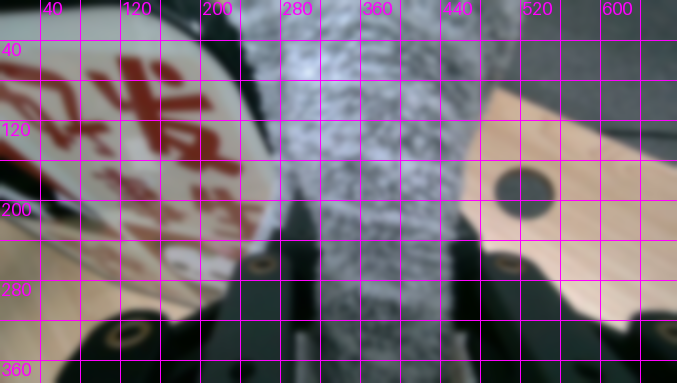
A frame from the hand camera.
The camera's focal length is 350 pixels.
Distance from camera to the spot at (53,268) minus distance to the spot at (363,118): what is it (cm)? around 36.4 centimetres
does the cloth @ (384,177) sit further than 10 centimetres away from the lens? no
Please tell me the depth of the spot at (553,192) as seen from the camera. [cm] around 30.8 centimetres
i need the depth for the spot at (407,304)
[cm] around 7.3 centimetres
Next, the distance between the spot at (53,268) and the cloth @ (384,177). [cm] around 52.7 centimetres
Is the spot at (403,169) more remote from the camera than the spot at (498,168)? no
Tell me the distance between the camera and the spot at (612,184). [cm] around 29.7 centimetres
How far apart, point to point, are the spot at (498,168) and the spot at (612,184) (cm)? around 9.1 centimetres
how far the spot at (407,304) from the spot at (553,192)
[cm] around 29.6 centimetres
